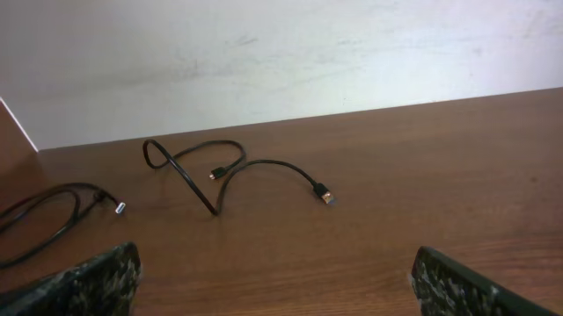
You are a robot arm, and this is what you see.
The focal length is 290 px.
**Which way must you shift to be aligned with the plug at pixel column 323, row 193: left or right?**
Right.

**Estimate how much forward motion is left before the fingertips draw even with the plug at pixel column 323, row 193. A rough figure will do. Write numbers in words.**
Twenty-five centimetres.

